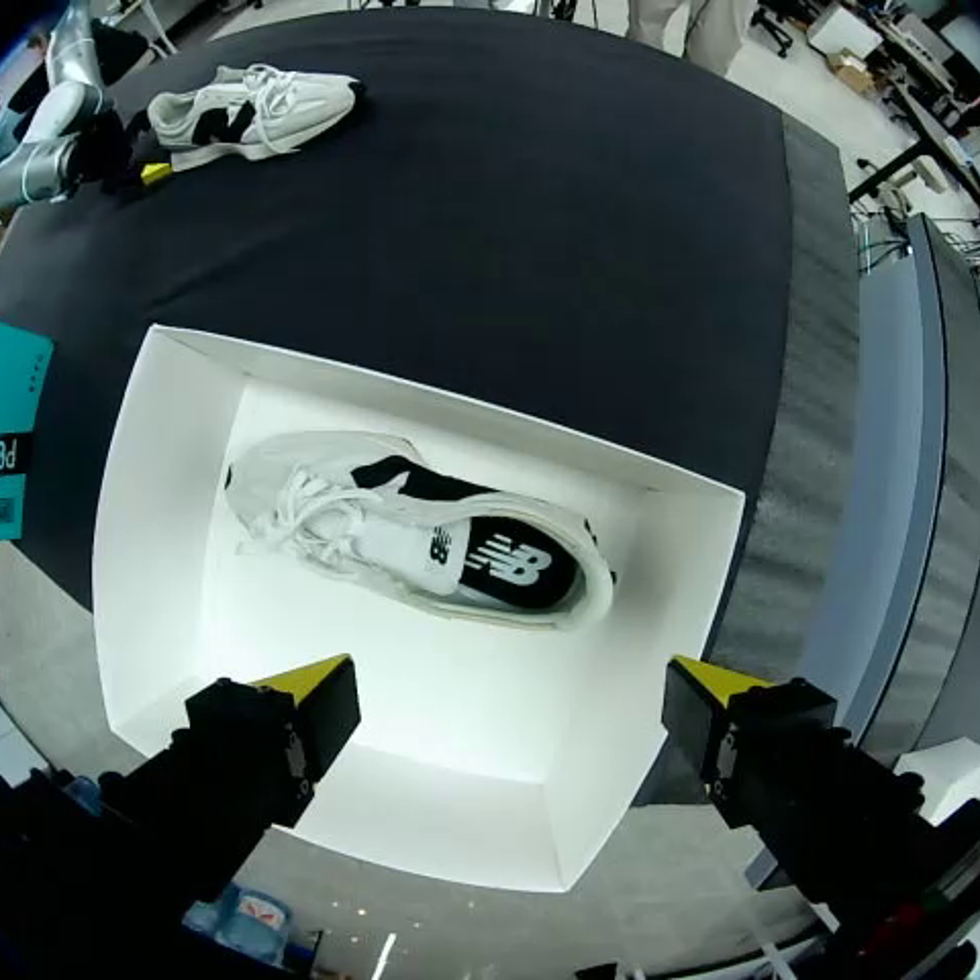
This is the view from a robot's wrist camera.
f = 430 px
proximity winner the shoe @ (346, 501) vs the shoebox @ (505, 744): shoe
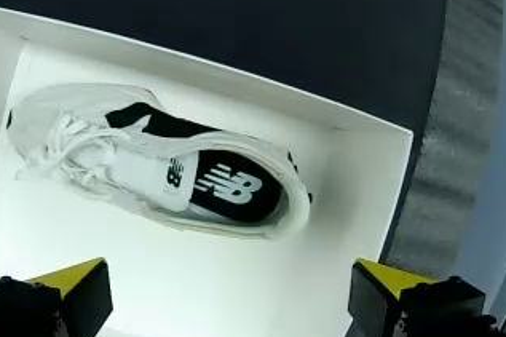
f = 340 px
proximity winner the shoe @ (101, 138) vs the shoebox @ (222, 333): shoe
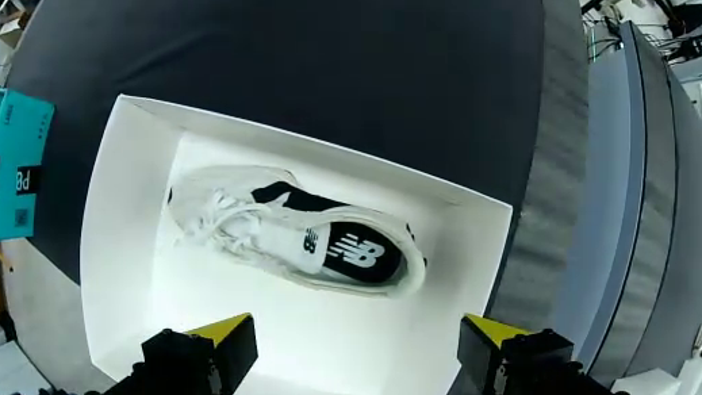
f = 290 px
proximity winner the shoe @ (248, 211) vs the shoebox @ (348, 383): shoe
